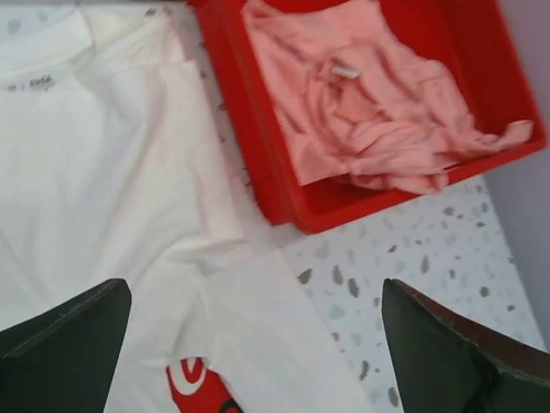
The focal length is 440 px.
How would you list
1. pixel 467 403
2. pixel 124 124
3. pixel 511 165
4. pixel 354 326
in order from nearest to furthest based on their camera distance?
pixel 467 403, pixel 124 124, pixel 354 326, pixel 511 165

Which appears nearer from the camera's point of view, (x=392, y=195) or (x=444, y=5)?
(x=392, y=195)

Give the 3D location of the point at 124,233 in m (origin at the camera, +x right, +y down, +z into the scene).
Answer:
(-0.116, 0.021, 0.334)

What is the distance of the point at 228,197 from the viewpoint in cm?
38.9

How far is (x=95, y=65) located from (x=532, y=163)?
0.568 m

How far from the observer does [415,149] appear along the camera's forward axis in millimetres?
423

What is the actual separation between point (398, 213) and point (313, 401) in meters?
0.231

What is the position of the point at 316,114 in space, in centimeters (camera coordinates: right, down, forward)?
(4.2, -9.3, 43.8)

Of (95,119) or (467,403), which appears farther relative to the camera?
(95,119)

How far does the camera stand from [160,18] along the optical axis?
0.395 m

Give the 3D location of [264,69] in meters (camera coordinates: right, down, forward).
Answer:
(-0.010, -0.129, 0.413)

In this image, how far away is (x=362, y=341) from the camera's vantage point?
0.432 m

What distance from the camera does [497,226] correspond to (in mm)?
605

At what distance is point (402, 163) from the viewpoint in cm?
39.9

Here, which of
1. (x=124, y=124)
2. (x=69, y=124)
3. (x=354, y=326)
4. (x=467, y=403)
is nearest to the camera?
(x=467, y=403)

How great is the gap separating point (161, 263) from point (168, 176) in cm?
7.3

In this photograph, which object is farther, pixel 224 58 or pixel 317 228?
pixel 224 58

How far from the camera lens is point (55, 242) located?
0.308m

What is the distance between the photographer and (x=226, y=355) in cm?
35.4

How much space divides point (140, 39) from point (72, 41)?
0.056 m

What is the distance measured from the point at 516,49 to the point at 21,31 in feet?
1.912

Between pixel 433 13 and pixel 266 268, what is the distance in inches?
18.61

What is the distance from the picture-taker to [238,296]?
0.372 meters
